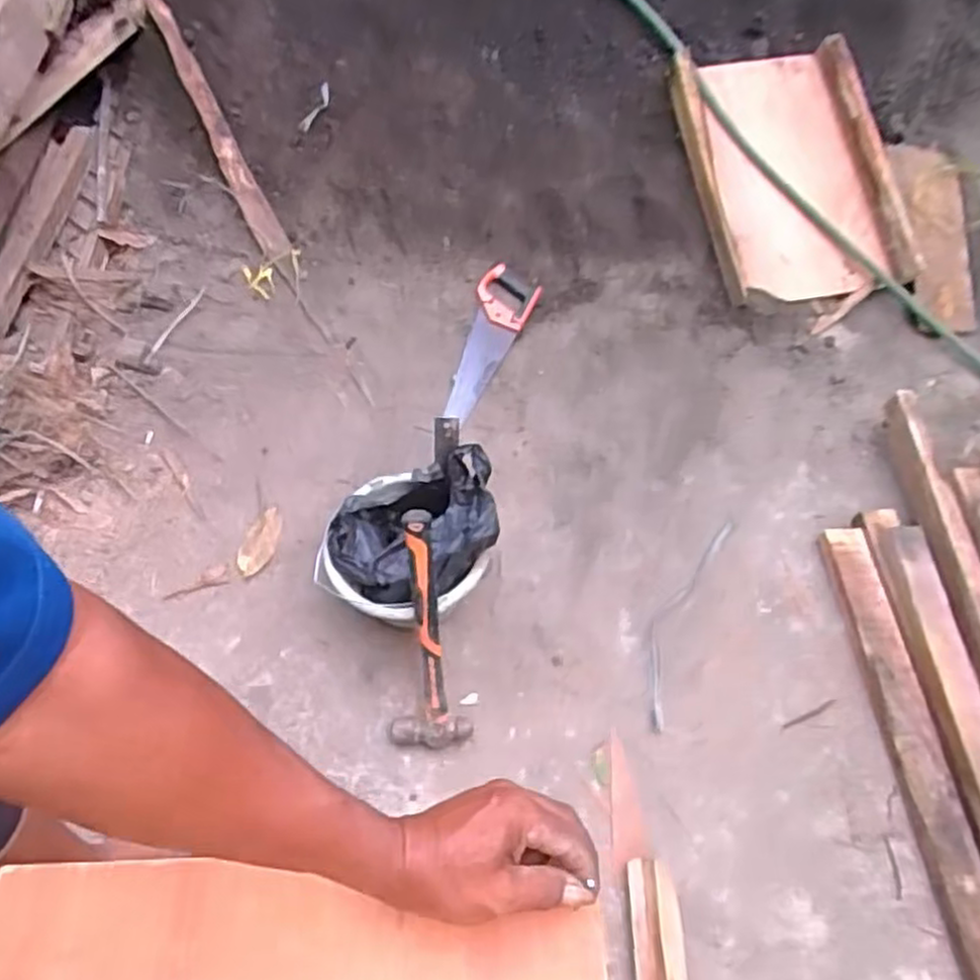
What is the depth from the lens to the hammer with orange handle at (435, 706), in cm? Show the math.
Opposite edges: (425, 510), (411, 746)
Actual span across the line of sight: about 33.8 cm
Span in the image = sqrt((425 - 411)^2 + (746 - 510)^2) = 236 px
Focal length: about 740 px
Depth = focal length * actual span / span in the image = 740 * 33.8 / 236 = 106.0 cm
